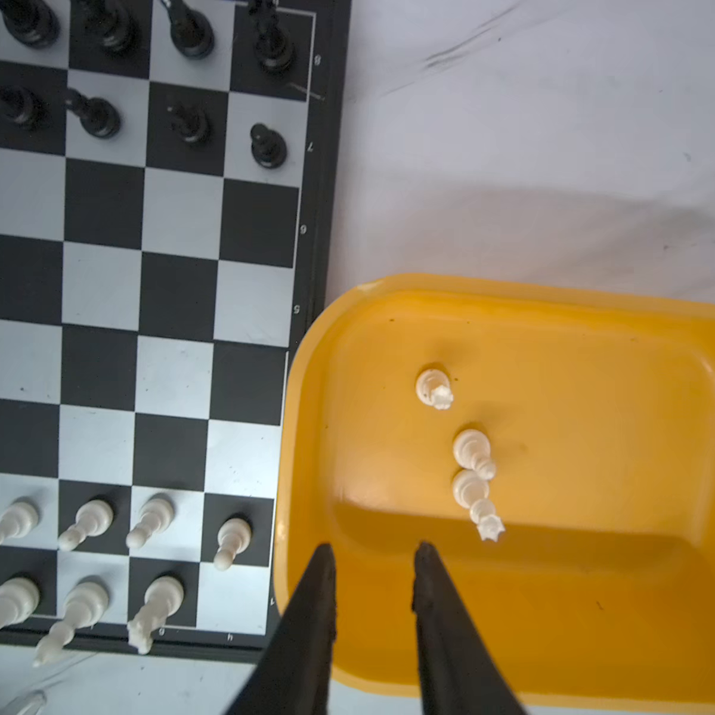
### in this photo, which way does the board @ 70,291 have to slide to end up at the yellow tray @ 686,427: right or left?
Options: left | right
right

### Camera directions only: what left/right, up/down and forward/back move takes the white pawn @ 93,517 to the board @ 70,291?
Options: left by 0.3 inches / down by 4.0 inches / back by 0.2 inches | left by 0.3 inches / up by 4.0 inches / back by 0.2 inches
left by 0.3 inches / up by 4.0 inches / back by 0.2 inches

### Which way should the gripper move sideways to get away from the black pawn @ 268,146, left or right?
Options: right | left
right

